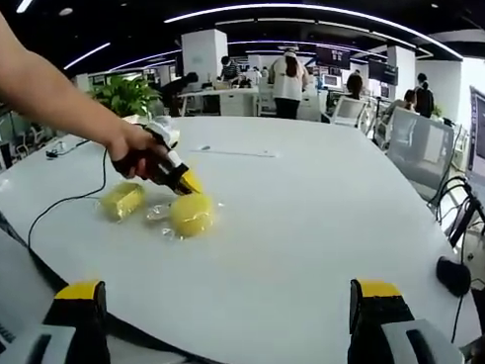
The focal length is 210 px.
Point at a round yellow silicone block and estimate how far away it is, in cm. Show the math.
Location: (192, 210)
Edges: (170, 215), (212, 215)
Span in the image = 212 - 170 = 42 px
True span ~ 7.6 cm
Distance from the camera = focal length * true span / span in the image = 210 * 7.6 / 42 = 38.0 cm
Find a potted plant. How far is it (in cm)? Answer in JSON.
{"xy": [125, 97], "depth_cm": 75.9}
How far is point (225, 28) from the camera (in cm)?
449.2
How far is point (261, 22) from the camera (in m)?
4.030
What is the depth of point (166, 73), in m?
5.173
